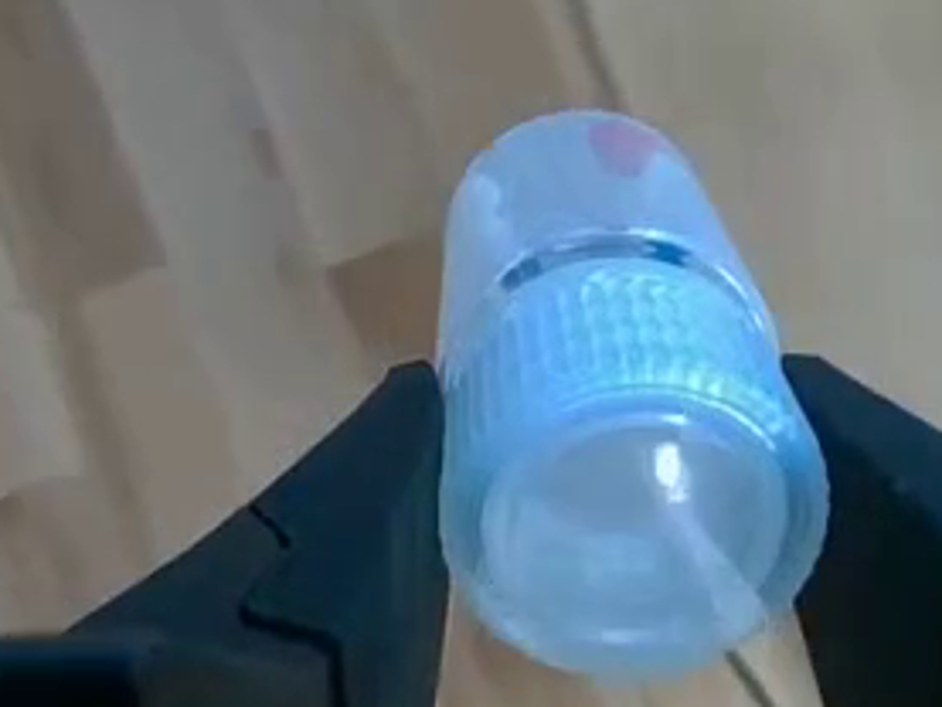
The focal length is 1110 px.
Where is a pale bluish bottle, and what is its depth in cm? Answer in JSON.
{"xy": [634, 474], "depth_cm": 8.6}
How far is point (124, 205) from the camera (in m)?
0.333
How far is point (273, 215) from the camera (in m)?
0.338
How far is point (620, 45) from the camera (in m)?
0.205
